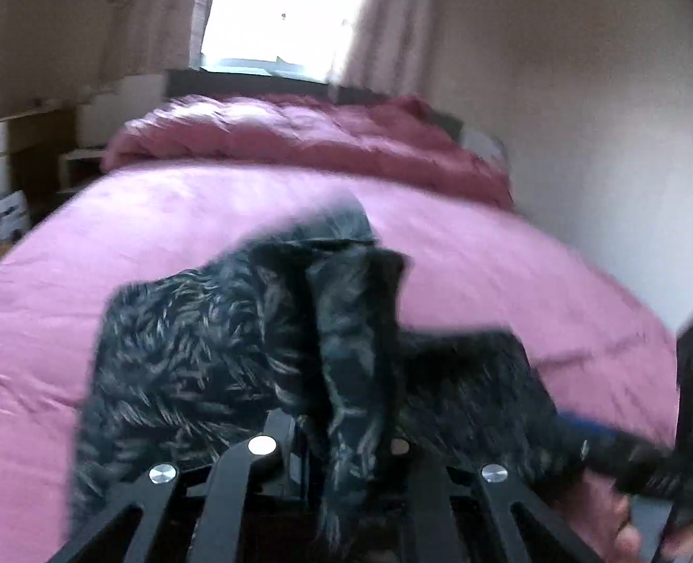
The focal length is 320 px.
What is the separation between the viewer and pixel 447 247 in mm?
587

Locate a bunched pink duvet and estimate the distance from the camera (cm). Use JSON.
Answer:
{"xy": [304, 134], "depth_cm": 102.9}

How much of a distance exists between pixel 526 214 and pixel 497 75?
1.121m

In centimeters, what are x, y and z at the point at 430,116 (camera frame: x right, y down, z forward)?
(50.1, -96.8, 167.2)

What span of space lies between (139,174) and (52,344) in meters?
0.646

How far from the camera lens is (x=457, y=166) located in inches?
50.03

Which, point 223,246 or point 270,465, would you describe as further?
point 223,246

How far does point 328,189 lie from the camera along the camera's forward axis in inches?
30.44

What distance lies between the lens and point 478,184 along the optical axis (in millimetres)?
1278

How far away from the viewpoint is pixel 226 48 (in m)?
1.435

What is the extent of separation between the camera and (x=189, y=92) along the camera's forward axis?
1.342m

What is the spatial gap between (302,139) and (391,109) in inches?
30.94

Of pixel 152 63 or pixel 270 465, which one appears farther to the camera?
pixel 152 63

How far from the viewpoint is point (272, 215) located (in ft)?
1.708

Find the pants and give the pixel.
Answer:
(351,332)

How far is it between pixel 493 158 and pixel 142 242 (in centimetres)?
237.5

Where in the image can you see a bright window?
[283, 9]

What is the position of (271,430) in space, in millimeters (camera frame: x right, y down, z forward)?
(-22, 43, 86)

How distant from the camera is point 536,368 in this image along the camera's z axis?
1.004 feet

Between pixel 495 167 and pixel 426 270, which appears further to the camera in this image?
pixel 495 167
